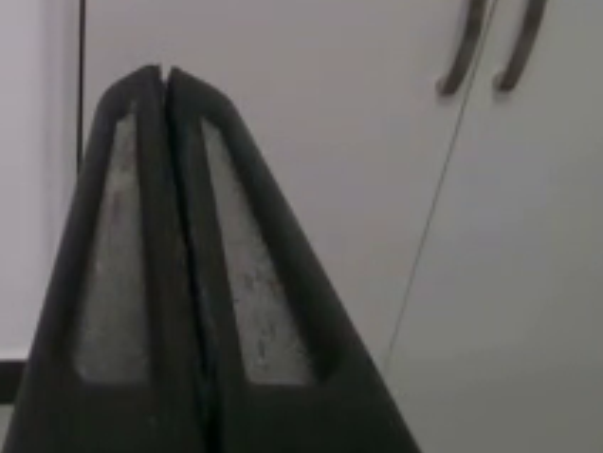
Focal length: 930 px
The camera's distance to the spot at <362, 292> is greater than its distance to the spot at <544, 7> by 10 cm.
The camera's distance to the spot at <547, 408> is greater than its distance to the spot at <493, 12> by 23 cm.
The camera's distance to the spot at <519, 354> is greater than its distance to the spot at <459, 206> by 10 cm.
From the look of it, the spot at <550, 380> is 68 cm from the camera.
The Euclidean distance from the spot at <519, 354> to the spot at <550, 380> measures 4 cm.
Taking depth into account, the spot at <544, 7> and the spot at <547, 408> are 32 cm apart.
The real-world distance between the spot at <459, 206> and the spot at <362, 292> is approximately 8 cm.
